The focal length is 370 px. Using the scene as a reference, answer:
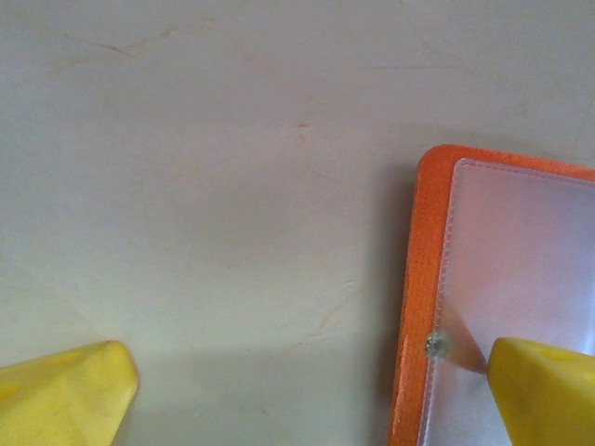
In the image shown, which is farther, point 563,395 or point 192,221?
point 192,221

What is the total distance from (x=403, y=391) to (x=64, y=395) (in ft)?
0.26

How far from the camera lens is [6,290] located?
3.45 inches

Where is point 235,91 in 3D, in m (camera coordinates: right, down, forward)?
(-0.017, -0.035, 0.097)

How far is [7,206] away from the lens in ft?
0.29

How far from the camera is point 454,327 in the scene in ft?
0.35

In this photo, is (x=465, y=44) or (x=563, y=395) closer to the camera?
(x=563, y=395)

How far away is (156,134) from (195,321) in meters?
0.05

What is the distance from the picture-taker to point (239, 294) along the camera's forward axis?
3.84 inches

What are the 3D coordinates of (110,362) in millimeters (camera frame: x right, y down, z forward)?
(-46, 34, 88)

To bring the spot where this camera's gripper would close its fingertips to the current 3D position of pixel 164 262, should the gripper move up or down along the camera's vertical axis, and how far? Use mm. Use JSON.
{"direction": "up", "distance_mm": 25}

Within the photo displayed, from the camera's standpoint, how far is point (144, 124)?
0.306 feet

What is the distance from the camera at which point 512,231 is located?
0.361ft

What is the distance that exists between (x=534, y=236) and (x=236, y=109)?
0.10 meters

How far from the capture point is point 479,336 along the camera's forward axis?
108mm

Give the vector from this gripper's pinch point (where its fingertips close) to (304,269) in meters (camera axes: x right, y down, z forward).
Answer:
(0.000, -0.022, 0.007)

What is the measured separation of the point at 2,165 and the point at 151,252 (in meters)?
0.04

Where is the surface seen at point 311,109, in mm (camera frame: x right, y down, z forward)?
(4, -31, 101)

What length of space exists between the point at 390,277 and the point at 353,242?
1.5 centimetres

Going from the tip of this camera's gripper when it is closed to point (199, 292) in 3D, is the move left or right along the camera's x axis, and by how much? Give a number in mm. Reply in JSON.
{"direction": "left", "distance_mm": 27}

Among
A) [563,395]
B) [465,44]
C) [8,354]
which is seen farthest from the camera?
[465,44]

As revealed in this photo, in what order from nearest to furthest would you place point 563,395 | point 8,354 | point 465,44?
1. point 563,395
2. point 8,354
3. point 465,44

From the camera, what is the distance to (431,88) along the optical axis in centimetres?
10.8

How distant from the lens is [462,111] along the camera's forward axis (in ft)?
0.36

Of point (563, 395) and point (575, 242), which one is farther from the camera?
point (575, 242)

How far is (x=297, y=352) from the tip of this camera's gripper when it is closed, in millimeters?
7
